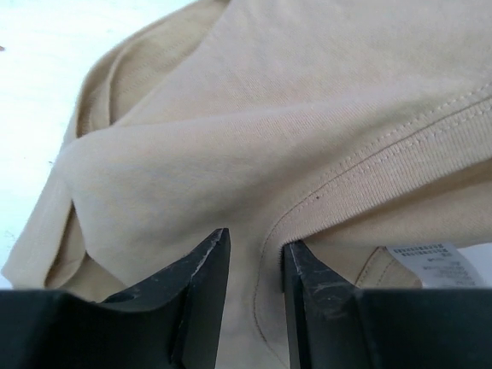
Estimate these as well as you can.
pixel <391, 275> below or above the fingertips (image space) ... below
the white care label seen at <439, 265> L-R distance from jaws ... right by 0.086 meters
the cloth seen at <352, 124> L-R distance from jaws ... right by 0.034 meters
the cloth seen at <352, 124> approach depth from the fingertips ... 0.011 meters
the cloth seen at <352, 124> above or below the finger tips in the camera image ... above
